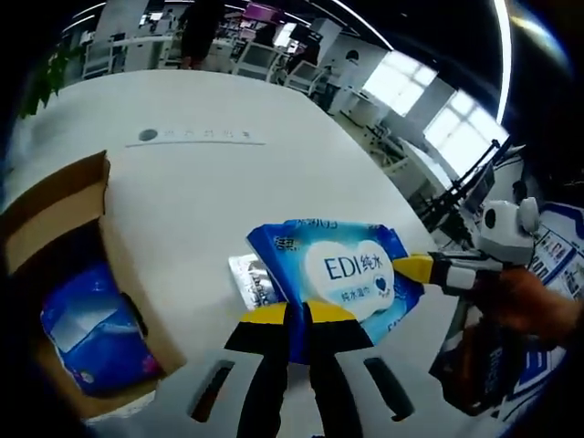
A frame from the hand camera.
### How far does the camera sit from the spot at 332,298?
Approx. 12.3 cm.

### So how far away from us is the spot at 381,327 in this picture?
Approx. 13.7 cm.

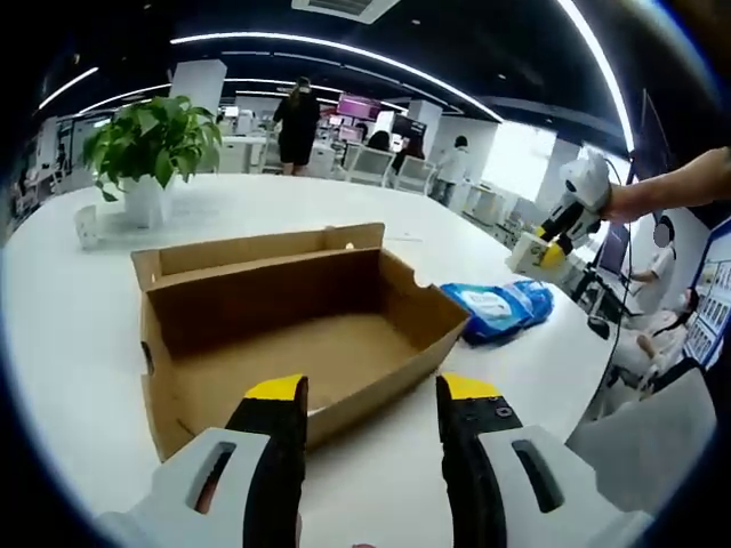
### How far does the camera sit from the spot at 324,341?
Approx. 27.4 cm.

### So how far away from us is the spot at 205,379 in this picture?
Approx. 17.9 cm.

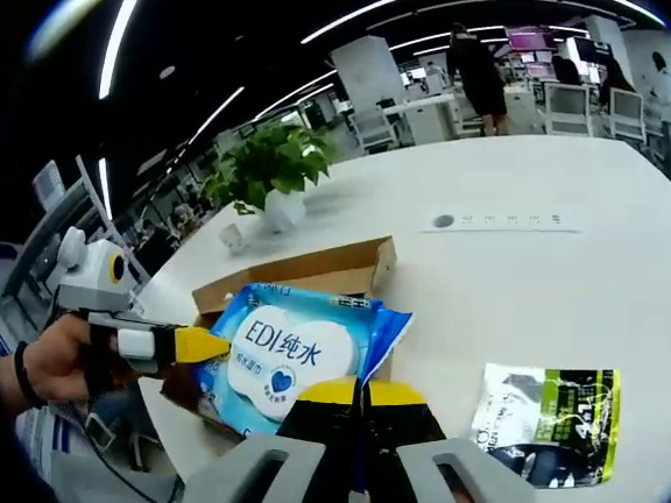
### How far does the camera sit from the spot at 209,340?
Approx. 16.8 cm.

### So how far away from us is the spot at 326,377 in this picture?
Approx. 11.9 cm.

